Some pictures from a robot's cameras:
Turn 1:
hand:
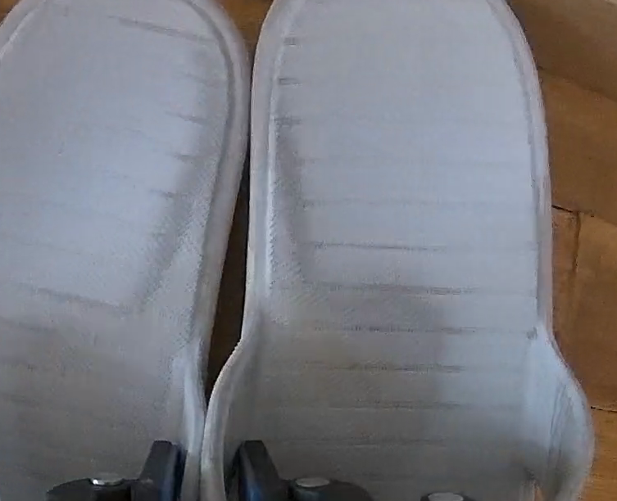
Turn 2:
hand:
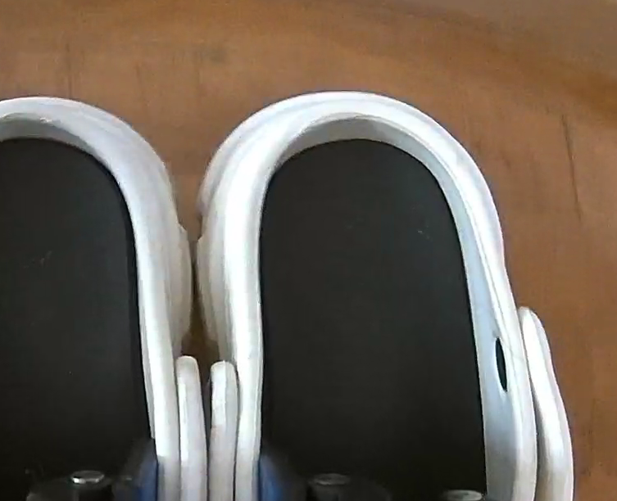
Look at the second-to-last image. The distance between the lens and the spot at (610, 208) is 21 cm.
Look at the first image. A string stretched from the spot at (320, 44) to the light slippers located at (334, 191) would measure 4 cm.
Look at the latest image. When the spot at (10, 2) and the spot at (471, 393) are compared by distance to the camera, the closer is the spot at (471, 393).
